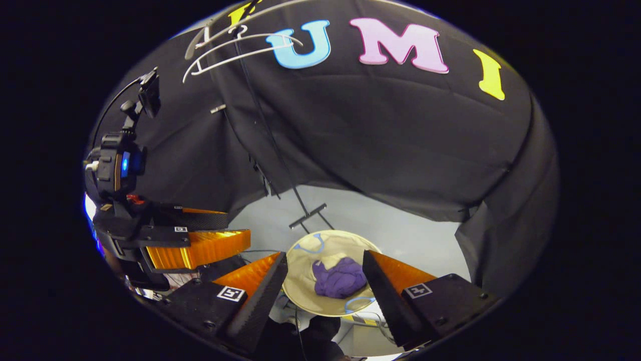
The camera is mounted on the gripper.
Is the grey floor near (415, 235) nearer the camera than pixel (342, 134), or is it the reverse? Answer: Pixel (342, 134).
Say which is more distant from the camera: pixel (333, 193) or pixel (300, 145). Answer: Pixel (333, 193).
In this image, is pixel (338, 216) over 70 centimeters away from the camera? (yes/no) Answer: Yes.
Is pixel (241, 186) nearer than 60 centimeters to the camera or not? (yes/no) Answer: No.
Pixel (342, 134) and the grey floor near (415, 235): distance, in centimeters? Answer: Approximately 89.2 centimeters.
